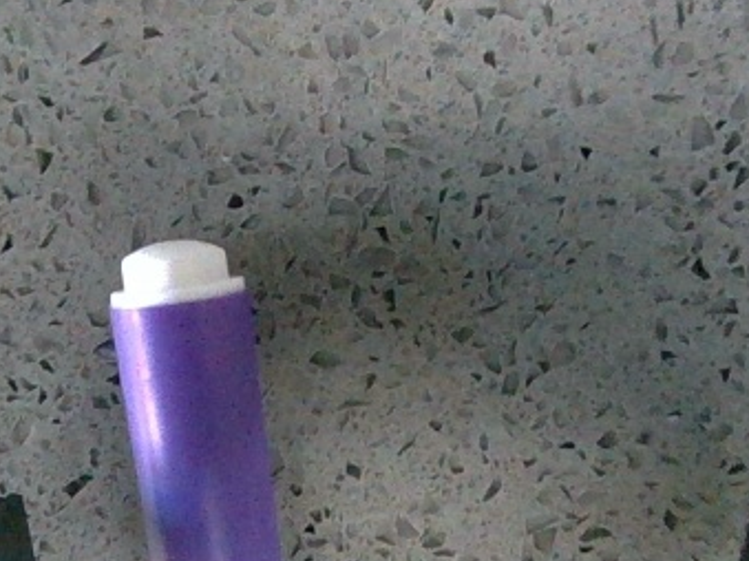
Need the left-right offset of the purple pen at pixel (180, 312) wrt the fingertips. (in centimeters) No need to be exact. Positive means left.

2

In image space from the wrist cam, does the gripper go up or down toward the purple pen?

up

